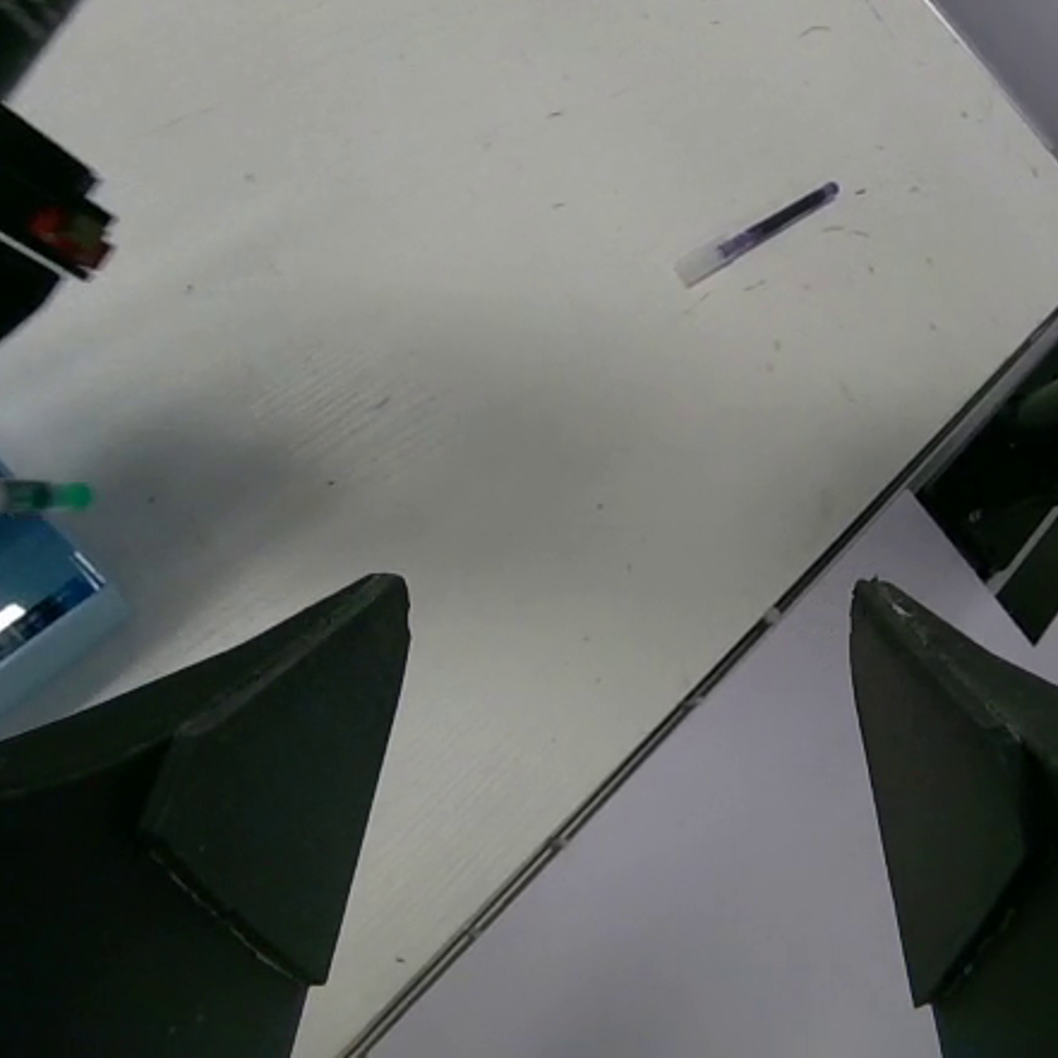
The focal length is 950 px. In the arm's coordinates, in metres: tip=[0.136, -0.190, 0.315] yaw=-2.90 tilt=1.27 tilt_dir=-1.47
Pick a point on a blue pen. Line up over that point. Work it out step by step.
Blue pen: at (716, 255)
Spot straight below the gripper: (366, 751)
Offset right in the image ≈ 0.170 m
Offset up in the image ≈ 0.295 m
Image right, in the arm's axes = (cos(yaw), sin(yaw)) = (cos(-2.90), sin(-2.90)) = (-0.971, -0.239)
Image up, in the arm's axes = (-sin(yaw), cos(yaw)) = (0.239, -0.971)
Move = offset right × image right + offset up × image up = 0.170 × (-0.971, -0.239) + 0.295 × (0.239, -0.971) = (-0.095, -0.327) m
Goal = tip + move = (0.136, -0.190) + (-0.095, -0.327) = (0.041, -0.517) m
Distance to move = √((-0.095)² + (-0.327)²) = 0.341 m
Lined up before moving (within 0.02 m)? 0.341 ≥ 0.02, so no
